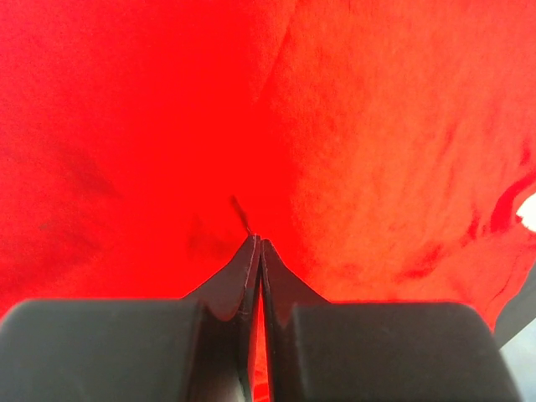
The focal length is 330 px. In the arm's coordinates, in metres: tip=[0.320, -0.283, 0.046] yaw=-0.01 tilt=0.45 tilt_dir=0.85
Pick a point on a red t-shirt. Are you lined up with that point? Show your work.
Red t-shirt: pixel (367, 127)
Going straight down, the gripper lands at: (243, 212)
Error right in the picture ≈ 0.067 m
Error up in the picture ≈ 0.040 m
Picture right, in the arm's axes = (cos(yaw), sin(yaw)) = (cos(-0.01), sin(-0.01)) = (1.000, -0.010)
Picture up, in the arm's axes = (-sin(yaw), cos(yaw)) = (0.010, 1.000)
Move = error right × picture right + error up × picture up = 0.067 × (1.000, -0.010) + 0.040 × (0.010, 1.000) = (0.067, 0.039) m
New position = tip + move = (0.320, -0.283) + (0.067, 0.039) = (0.387, -0.244) m
Length of the move = √(0.067² + 0.039²) = 0.078 m
Lined up (within 0.02 m)? 0.078 ≥ 0.02, so no
